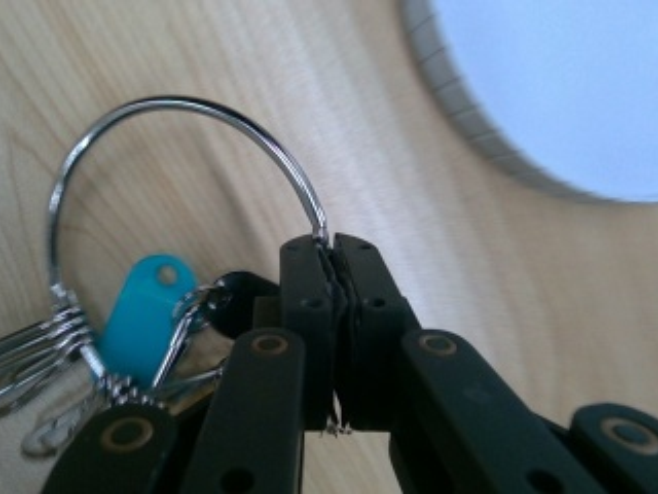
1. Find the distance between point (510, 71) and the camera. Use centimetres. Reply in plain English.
Point (510, 71) sits 14.6 centimetres from the camera.
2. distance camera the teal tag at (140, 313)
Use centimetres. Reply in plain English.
The teal tag at (140, 313) lies at roughly 13.0 centimetres from the camera.
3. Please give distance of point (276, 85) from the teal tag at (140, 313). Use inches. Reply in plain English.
Taking depth into account, point (276, 85) and the teal tag at (140, 313) are 3.2 inches apart.
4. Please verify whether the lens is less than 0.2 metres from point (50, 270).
Yes
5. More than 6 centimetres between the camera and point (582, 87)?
Yes
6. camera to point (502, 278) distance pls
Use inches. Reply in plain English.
Point (502, 278) lies at roughly 6.6 inches from the camera.
